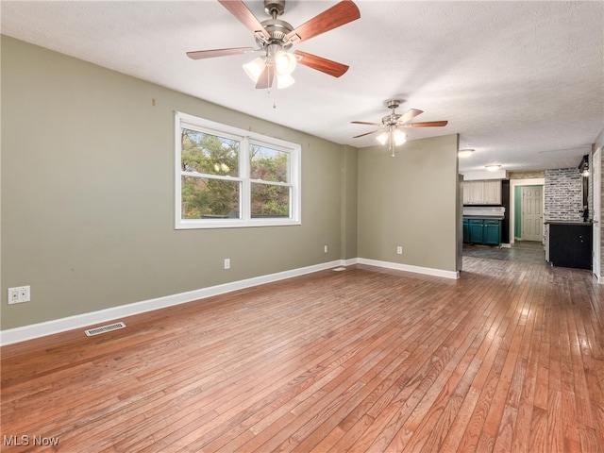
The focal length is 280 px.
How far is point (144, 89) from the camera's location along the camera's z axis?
3070 mm

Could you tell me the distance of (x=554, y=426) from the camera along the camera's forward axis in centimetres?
148

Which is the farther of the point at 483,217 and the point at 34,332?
the point at 483,217

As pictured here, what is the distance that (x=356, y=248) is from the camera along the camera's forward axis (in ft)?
20.0

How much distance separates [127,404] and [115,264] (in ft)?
5.48

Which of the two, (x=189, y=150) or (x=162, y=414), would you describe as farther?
(x=189, y=150)

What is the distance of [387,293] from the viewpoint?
12.6ft

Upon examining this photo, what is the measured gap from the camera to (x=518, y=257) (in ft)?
22.8

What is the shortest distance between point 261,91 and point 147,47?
1.19 m

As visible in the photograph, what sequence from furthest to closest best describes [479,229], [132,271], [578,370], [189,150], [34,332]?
[479,229], [189,150], [132,271], [34,332], [578,370]

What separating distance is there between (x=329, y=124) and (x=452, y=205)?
2.54m

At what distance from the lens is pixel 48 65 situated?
2.49m

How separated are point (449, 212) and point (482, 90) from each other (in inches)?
89.9

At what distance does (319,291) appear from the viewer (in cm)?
399

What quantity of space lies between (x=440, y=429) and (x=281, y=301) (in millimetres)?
2277

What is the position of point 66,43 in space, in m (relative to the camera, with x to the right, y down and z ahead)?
(-2.01, -1.56, 2.40)

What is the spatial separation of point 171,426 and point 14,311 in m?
1.97

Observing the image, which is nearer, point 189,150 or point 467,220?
point 189,150

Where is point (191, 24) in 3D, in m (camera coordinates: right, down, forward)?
(-0.83, -1.51, 2.11)

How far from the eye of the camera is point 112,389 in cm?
178

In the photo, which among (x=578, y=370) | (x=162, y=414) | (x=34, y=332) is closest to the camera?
(x=162, y=414)

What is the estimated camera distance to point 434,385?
1.84 m

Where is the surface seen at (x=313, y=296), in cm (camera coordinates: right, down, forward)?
(16, 93, 372)
